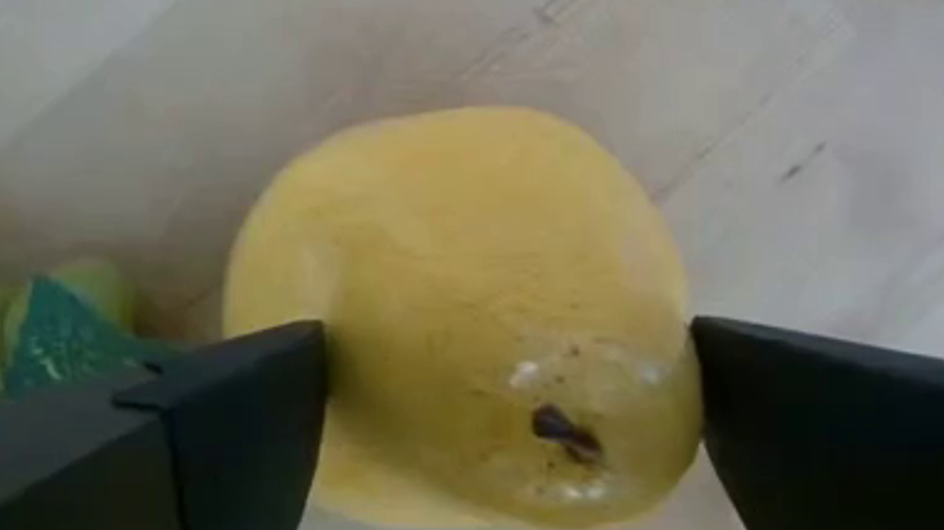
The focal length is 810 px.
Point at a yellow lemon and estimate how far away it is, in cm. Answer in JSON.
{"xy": [472, 305], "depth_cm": 10.5}
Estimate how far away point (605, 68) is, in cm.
16.4
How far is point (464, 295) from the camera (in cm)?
10.6
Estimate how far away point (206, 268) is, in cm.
16.4
